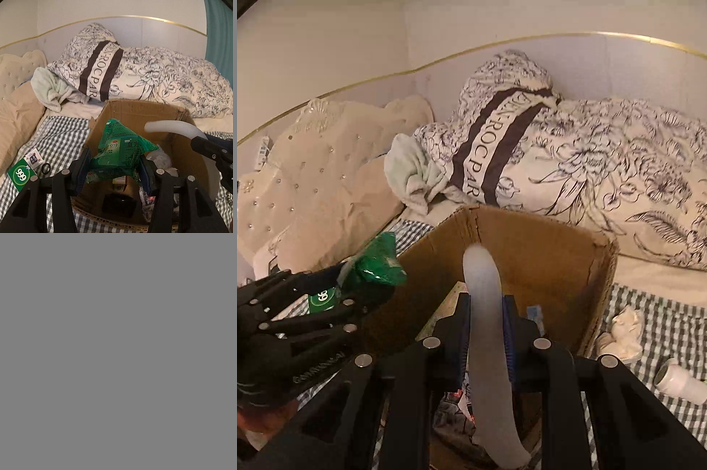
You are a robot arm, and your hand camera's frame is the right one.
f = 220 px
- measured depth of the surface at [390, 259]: 164 mm
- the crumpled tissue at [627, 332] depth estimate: 219 mm
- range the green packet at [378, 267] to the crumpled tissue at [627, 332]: 296 mm
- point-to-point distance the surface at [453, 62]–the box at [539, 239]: 1425 mm
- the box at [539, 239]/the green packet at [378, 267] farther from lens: the box
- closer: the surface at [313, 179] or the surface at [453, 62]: the surface at [313, 179]
